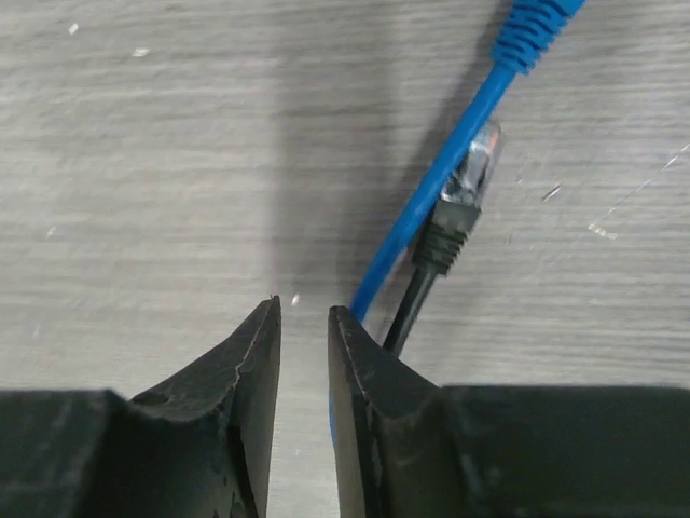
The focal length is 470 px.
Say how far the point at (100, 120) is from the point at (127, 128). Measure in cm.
0.9 cm
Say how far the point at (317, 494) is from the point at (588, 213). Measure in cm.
15.5 cm
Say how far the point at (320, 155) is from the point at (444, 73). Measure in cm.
4.1 cm
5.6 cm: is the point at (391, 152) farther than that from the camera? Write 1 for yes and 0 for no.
1
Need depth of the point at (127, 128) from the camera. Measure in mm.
143 mm
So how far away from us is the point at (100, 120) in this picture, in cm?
14.3 cm
